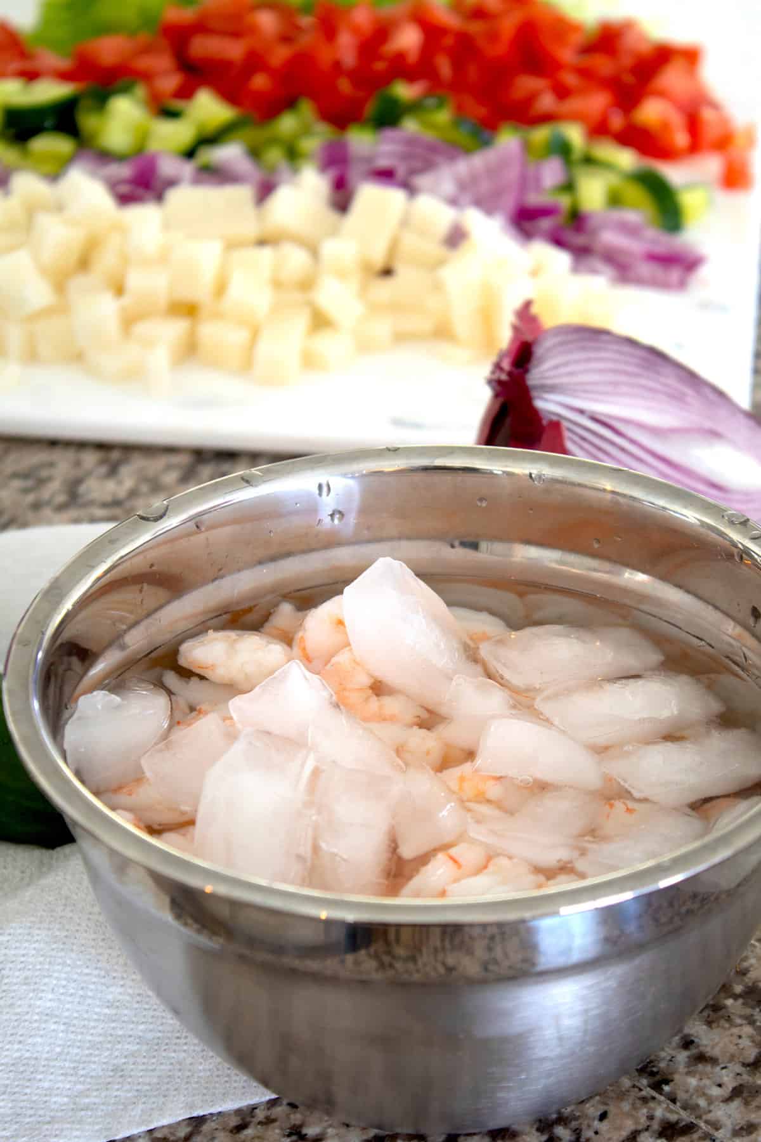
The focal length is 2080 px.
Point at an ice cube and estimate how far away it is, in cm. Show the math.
Pixel: (630, 708)
Edges: (545, 715), (721, 702)
Apparent span = sqrt((721 - 545)^2 + (715 - 702)^2) = 176 px
Physical span ≈ 4.9 cm
Distance = focal length * physical span / apparent span = 2080 * 4.9 / 176 = 57.9 cm
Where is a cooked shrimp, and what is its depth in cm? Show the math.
Pixel: (234, 656)
Edges: (177, 655), (290, 659)
Apparent span = sqrt((290 - 177)^2 + (659 - 655)^2) = 113 px
Physical span ≈ 3.2 cm
Distance = focal length * physical span / apparent span = 2080 * 3.2 / 113 = 58.9 cm
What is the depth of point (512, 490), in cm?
61.0
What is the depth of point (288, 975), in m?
0.503
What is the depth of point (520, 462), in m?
0.607
